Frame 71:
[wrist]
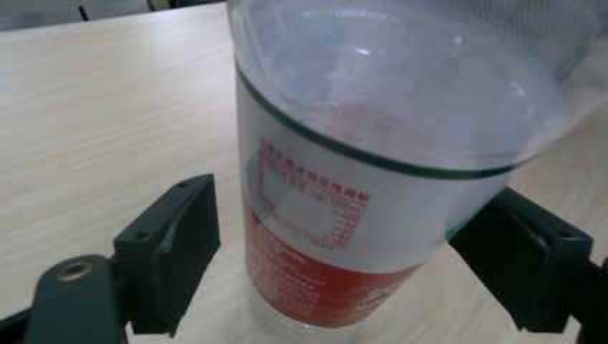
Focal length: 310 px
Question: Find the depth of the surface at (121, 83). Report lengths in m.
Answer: 0.243 m

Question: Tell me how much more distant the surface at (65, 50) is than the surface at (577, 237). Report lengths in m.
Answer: 0.198 m

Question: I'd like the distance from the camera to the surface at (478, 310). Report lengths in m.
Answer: 0.159 m

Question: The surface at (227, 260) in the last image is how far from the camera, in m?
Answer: 0.161 m

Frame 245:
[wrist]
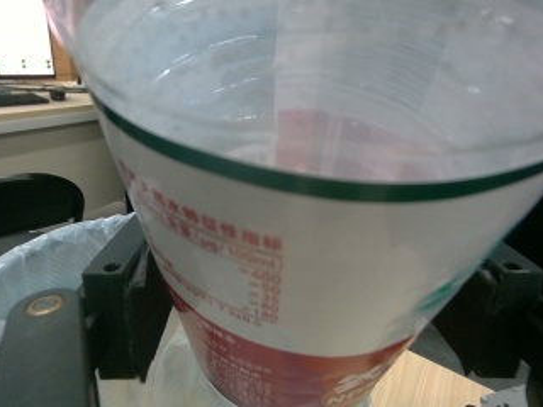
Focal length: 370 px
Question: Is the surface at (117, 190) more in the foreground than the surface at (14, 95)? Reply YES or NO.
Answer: NO

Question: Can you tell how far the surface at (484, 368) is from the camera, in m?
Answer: 0.079 m

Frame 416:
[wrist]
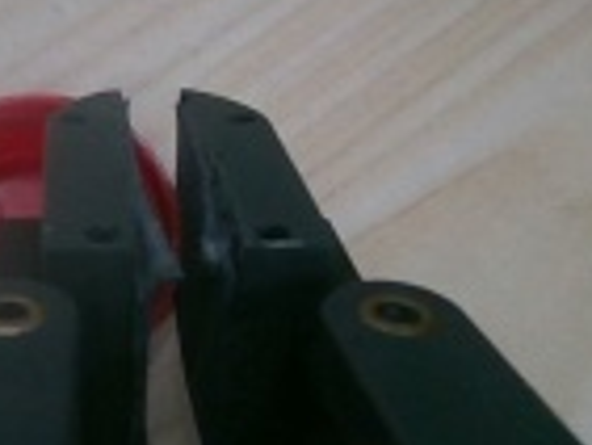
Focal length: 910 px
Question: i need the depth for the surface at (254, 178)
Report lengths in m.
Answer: 0.085 m

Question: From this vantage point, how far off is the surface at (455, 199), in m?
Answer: 0.131 m

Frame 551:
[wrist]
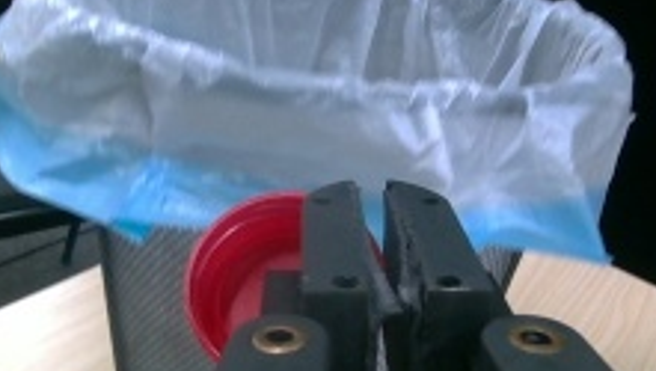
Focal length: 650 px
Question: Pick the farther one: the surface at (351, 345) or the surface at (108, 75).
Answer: The surface at (108, 75)

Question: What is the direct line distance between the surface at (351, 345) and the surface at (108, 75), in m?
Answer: 0.150 m

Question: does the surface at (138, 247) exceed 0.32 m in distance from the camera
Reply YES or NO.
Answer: NO

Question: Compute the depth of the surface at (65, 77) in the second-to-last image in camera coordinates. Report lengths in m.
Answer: 0.118 m

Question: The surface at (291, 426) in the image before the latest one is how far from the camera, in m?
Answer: 0.084 m

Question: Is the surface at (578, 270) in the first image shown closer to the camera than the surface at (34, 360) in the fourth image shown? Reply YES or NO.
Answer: YES

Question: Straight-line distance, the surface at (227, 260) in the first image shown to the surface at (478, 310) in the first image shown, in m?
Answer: 0.132 m

